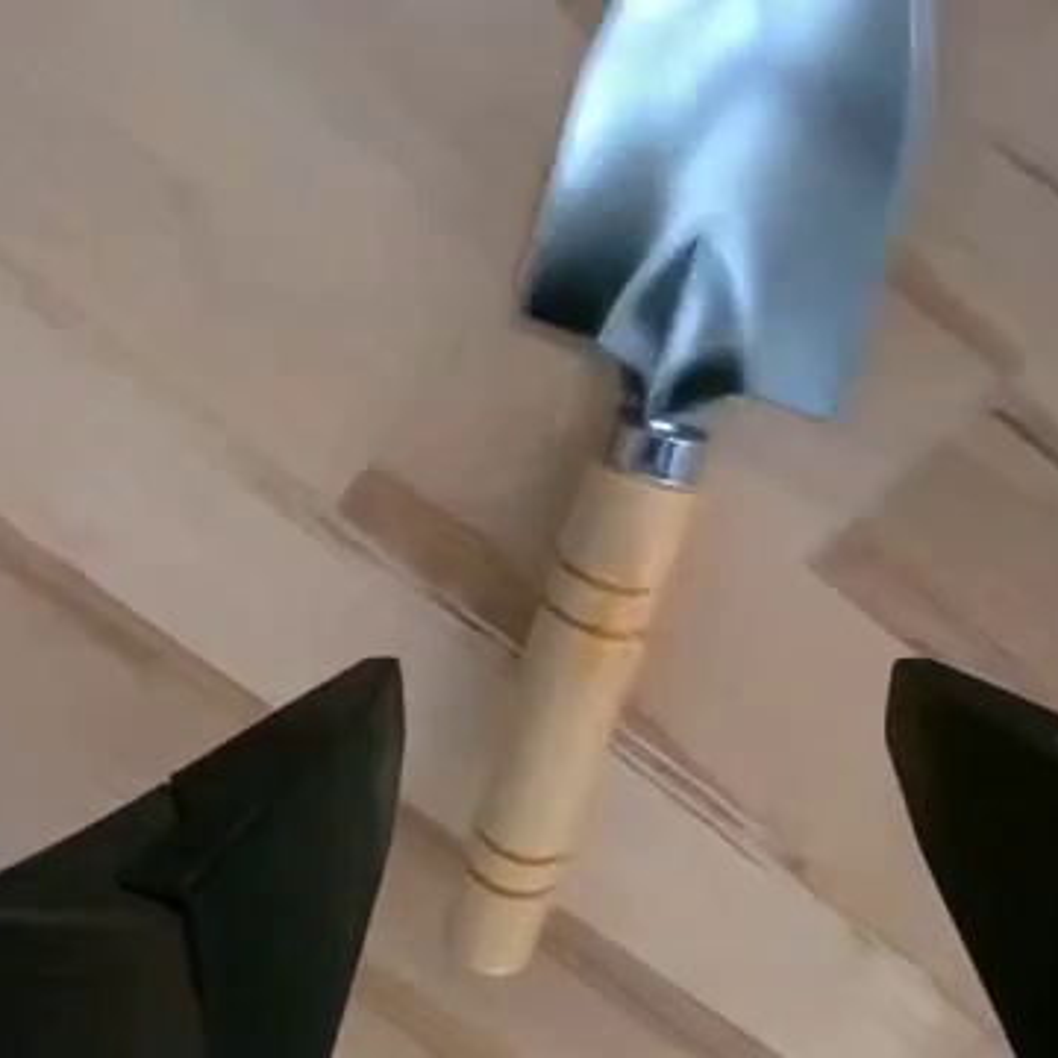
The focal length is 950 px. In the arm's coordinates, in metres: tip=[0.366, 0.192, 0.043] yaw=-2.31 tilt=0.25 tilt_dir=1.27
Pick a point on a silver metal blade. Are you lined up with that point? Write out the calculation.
Silver metal blade: at (756, 183)
Where the gripper would land: (703, 533)
Offset right in the picture ≈ 0.004 m
Offset up in the picture ≈ 0.051 m
Picture right, in the arm's axes = (cos(yaw), sin(yaw)) = (cos(-2.31), sin(-2.31)) = (-0.674, -0.739)
Picture up, in the arm's axes = (-sin(yaw), cos(yaw)) = (0.739, -0.674)
Move = offset right * picture right + offset up * picture up = 0.004 * (-0.674, -0.739) + 0.051 * (0.739, -0.674) = (0.035, -0.037) m
New position = tip + move = (0.366, 0.192) + (0.035, -0.037) = (0.401, 0.155) m
Distance to move = sqrt(0.035^2 + (-0.037)^2) = 0.051 m
Lined up (within 0.02 m)? 0.051 >= 0.02, so no
